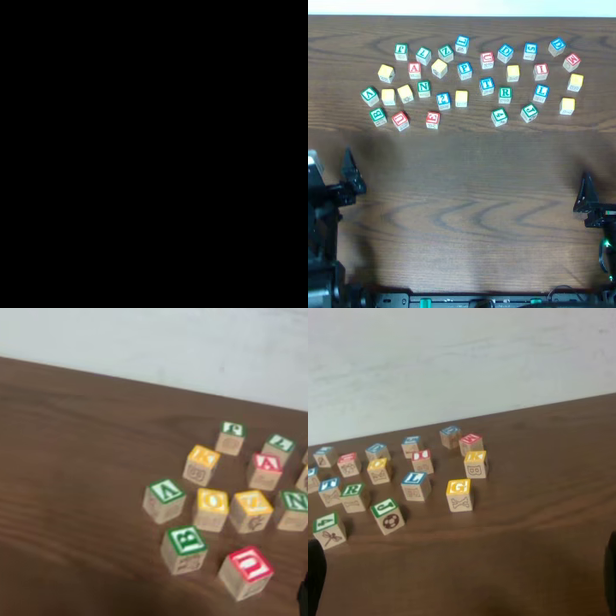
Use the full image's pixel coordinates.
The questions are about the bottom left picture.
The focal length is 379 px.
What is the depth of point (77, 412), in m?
0.53
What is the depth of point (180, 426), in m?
0.52
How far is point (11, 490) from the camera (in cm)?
40.7
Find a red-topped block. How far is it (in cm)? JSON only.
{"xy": [247, 569], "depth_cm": 32.0}
